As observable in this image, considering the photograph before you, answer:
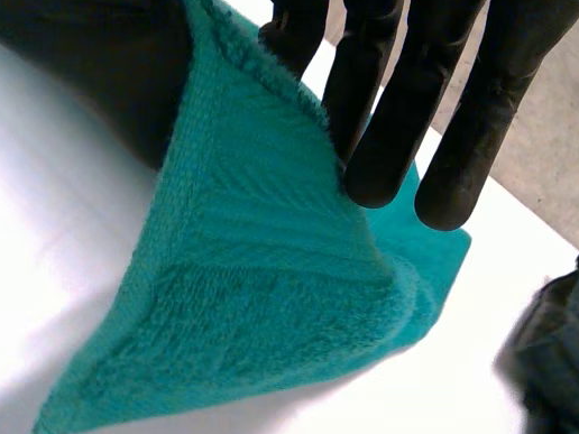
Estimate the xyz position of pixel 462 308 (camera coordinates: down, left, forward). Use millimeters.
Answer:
(70, -133, 332)

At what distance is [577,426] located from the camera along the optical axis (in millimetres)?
244

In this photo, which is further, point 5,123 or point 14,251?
point 5,123

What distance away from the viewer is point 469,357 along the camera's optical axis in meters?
0.294

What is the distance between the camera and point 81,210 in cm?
22.1

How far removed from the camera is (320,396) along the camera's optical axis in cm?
21.4

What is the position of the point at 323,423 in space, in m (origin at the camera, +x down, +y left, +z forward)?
(0.096, -0.016, 0.204)

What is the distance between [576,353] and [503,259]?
0.643 feet

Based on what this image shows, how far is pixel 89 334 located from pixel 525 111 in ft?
1.992

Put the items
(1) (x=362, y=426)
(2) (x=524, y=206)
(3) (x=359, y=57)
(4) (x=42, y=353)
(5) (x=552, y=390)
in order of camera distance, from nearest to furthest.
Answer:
1. (3) (x=359, y=57)
2. (4) (x=42, y=353)
3. (1) (x=362, y=426)
4. (5) (x=552, y=390)
5. (2) (x=524, y=206)

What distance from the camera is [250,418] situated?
7.44 inches

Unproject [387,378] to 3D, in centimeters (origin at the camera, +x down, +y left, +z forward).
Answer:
(9.0, -5.5, 24.4)

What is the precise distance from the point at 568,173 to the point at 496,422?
0.455 meters

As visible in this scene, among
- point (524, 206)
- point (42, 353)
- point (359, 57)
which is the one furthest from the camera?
point (524, 206)

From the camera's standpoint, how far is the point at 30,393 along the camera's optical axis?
0.512ft

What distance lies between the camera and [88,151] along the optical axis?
0.251 m

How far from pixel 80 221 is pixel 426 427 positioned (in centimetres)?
20.7

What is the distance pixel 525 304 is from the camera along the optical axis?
0.393 metres

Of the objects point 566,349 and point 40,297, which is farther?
point 566,349

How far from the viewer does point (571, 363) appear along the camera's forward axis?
0.250 meters

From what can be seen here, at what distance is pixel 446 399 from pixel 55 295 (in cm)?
21.4

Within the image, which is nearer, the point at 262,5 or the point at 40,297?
the point at 40,297

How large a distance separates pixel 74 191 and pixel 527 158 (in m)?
0.590
